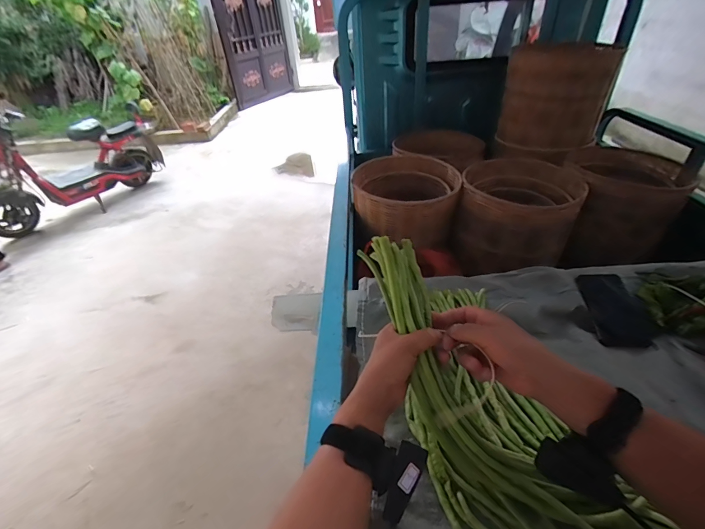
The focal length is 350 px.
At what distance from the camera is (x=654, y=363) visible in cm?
60.0

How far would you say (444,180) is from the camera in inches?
46.69

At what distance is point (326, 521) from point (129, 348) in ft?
6.343

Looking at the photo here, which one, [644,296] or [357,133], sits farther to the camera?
[357,133]

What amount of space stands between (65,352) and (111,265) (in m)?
0.773

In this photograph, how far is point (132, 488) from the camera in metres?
1.327

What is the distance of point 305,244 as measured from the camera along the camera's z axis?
101.66 inches

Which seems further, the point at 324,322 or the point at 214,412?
the point at 214,412

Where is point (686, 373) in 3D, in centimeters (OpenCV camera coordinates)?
(54.7, 17.8, 57.1)

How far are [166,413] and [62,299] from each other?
1248 millimetres

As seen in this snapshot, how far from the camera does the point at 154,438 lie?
56.81 inches

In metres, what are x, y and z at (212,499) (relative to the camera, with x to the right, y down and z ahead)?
(-0.575, 0.968, 1.437)

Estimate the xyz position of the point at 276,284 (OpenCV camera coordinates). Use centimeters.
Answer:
(-48.2, 12.7, 221.1)

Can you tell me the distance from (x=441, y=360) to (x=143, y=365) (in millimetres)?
1773

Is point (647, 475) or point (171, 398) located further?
point (171, 398)

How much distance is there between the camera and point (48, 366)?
1739mm

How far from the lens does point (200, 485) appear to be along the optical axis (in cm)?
144.1

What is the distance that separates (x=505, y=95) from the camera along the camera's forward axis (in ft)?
4.205

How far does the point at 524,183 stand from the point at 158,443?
68.92 inches

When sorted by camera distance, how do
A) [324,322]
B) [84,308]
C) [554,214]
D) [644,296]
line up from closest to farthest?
[324,322], [644,296], [554,214], [84,308]

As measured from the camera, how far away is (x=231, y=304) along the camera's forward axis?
2.149 m

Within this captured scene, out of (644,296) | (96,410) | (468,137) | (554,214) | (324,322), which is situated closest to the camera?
(324,322)

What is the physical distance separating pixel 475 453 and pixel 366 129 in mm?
1447
